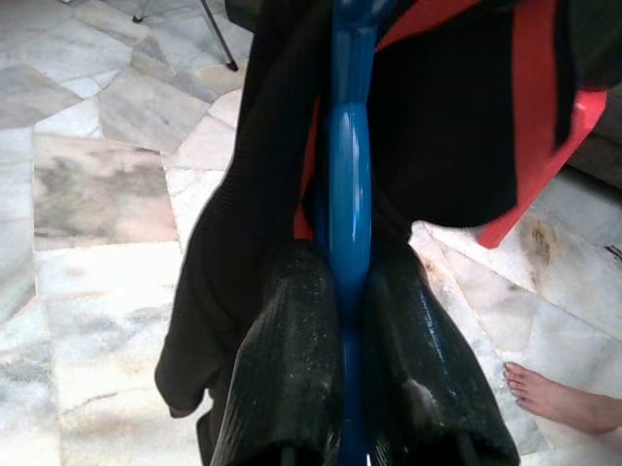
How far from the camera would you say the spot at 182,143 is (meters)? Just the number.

1.10

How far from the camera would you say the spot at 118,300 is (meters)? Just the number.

0.85

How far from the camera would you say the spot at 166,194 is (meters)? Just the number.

1.00

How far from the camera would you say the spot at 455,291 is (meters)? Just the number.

1.02

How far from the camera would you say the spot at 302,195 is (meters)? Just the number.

0.10

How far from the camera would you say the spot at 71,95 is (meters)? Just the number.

1.12

